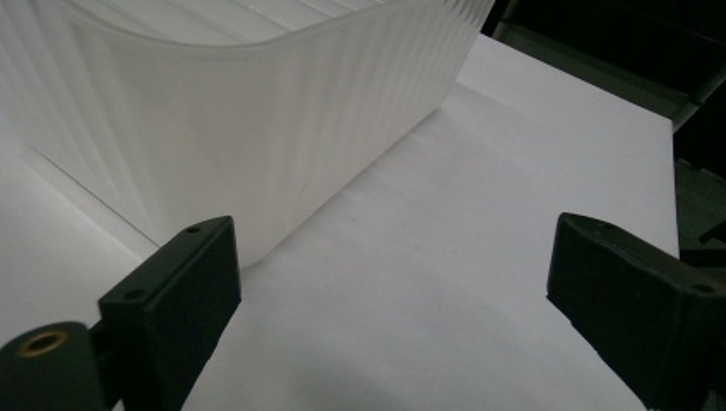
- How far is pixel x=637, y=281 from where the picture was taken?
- 7.2 cm
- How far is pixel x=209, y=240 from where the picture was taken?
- 7.6 cm
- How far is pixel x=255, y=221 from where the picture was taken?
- 12.2 cm
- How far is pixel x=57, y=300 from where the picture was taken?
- 12.6 cm
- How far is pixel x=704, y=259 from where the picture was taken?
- 108.0 cm
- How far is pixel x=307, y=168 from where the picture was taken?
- 14.1 cm
